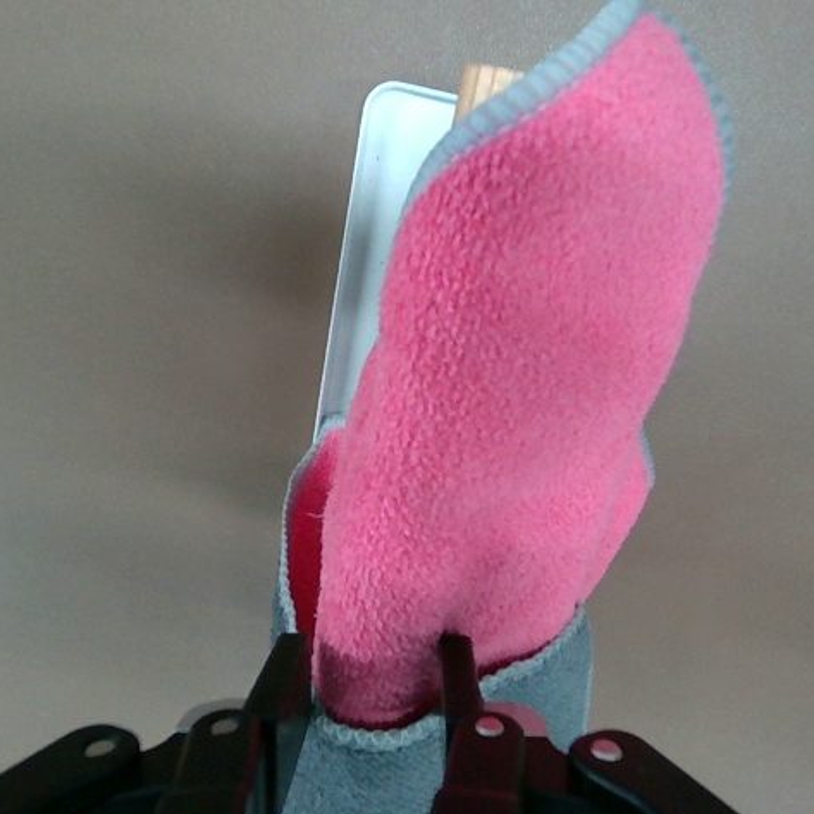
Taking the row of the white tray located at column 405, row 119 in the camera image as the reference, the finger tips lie below it.
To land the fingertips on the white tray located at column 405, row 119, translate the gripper 0.8 centimetres to the right, 15.8 centimetres up and 7.4 centimetres forward.
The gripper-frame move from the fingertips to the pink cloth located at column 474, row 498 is 2.3 centimetres to the right, 4.9 centimetres up and 2.5 centimetres back.
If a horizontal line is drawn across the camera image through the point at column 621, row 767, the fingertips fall above it.
